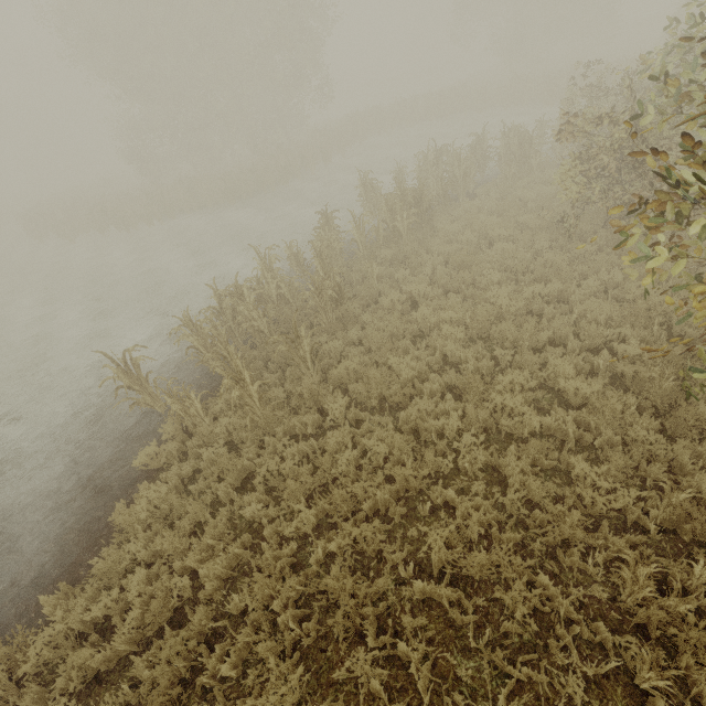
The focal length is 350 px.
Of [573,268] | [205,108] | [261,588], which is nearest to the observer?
[261,588]

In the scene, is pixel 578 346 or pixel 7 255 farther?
pixel 7 255

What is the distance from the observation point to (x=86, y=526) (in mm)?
6402

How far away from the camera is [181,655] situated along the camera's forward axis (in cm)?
454

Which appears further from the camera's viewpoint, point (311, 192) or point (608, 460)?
point (311, 192)

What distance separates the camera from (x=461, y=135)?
2303 centimetres

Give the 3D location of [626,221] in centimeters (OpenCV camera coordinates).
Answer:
(645, -312, 834)

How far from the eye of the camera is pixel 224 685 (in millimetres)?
4184

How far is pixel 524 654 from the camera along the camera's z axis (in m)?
3.83

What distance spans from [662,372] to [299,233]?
13.7 meters

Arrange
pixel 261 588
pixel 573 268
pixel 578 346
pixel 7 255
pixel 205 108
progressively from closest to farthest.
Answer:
pixel 261 588, pixel 578 346, pixel 573 268, pixel 205 108, pixel 7 255

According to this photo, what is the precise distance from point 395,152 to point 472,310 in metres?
20.0

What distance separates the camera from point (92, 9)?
2261 cm

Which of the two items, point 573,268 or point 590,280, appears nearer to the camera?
point 590,280

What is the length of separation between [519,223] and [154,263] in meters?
16.2

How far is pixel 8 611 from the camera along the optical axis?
5.54 m

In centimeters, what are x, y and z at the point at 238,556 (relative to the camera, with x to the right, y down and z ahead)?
(-171, 304, 527)

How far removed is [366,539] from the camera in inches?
192

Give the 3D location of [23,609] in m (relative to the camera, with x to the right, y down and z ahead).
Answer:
(-5.13, 4.00, 5.50)

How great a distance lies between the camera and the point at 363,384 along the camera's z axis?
6688 millimetres

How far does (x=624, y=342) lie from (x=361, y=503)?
5839 millimetres

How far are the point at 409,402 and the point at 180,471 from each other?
4.49 m

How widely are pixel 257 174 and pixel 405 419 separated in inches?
837
